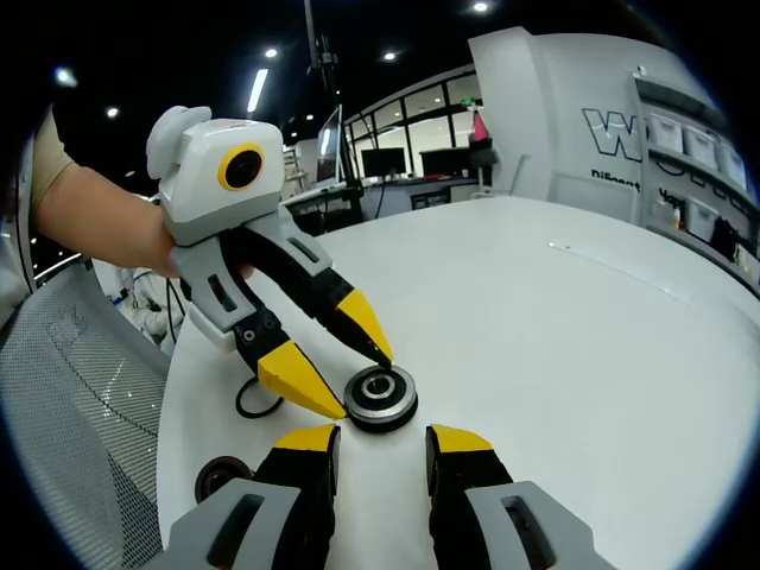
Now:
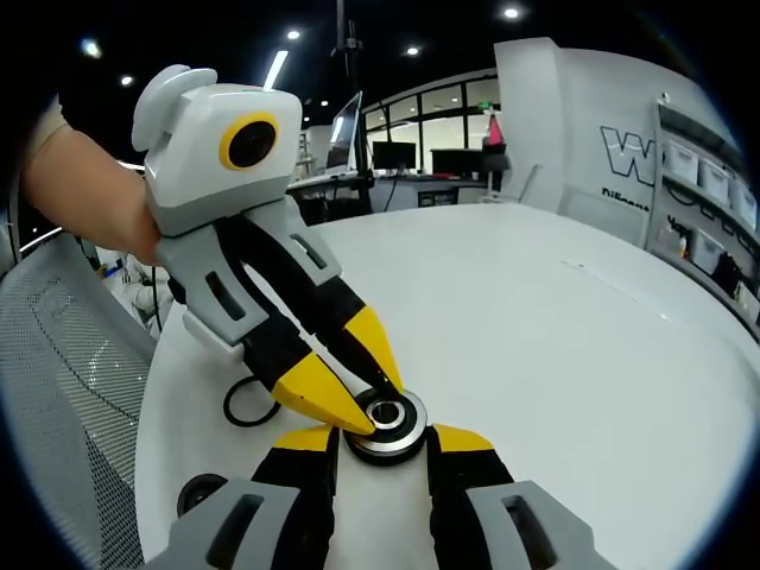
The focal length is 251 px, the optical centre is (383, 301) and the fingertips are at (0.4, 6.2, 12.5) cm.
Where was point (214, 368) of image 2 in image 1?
[226, 371]
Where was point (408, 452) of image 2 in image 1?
[399, 419]
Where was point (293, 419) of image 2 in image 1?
[295, 414]
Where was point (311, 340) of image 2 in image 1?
[310, 324]
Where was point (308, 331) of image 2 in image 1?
[309, 316]
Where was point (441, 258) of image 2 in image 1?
[429, 255]
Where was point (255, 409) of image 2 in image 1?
[262, 403]
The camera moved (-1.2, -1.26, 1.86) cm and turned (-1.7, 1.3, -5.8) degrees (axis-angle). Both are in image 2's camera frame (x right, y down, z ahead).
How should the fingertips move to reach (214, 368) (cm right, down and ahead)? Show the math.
In image 1: (226, 371)
Lens distortion: too large to triangulate
Depth ≈ 16.4 cm
Right of the camera ≈ -13.6 cm
Down from the camera ≈ 5.4 cm
Offset = (right, down, depth) − fingertips = (-13.6, 5.4, 16.4) − (0.4, 6.2, 12.5) = (-14.0, -0.8, 3.9) cm
If I closed now, would that point be between the fingertips? no
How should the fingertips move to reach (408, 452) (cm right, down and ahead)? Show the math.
In image 1: (399, 419)
Lens distortion: too large to triangulate
Depth ≈ 10.5 cm
Right of the camera ≈ 1.2 cm
Down from the camera ≈ 7.3 cm
Offset = (right, down, depth) − fingertips = (1.2, 7.3, 10.5) − (0.4, 6.2, 12.5) = (0.8, 1.1, -2.0) cm
If I closed now, would that point be between the fingertips? maybe
